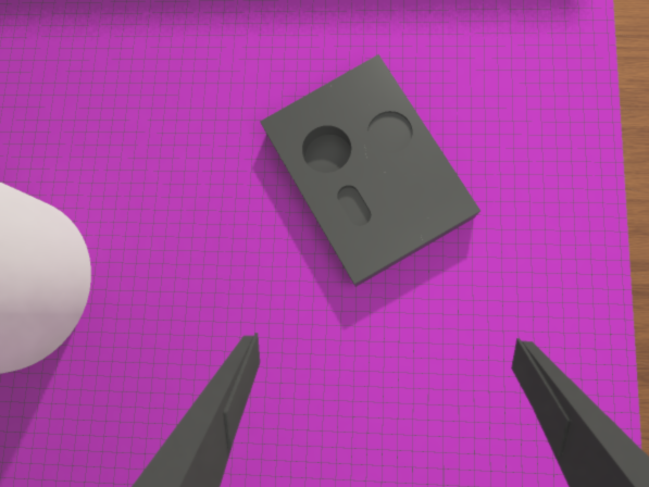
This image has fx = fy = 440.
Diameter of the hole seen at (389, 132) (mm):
40
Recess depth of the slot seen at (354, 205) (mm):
6
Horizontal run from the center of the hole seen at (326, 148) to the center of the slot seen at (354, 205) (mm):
57
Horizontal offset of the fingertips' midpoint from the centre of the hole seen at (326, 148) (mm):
168
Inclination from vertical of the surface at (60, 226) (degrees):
3
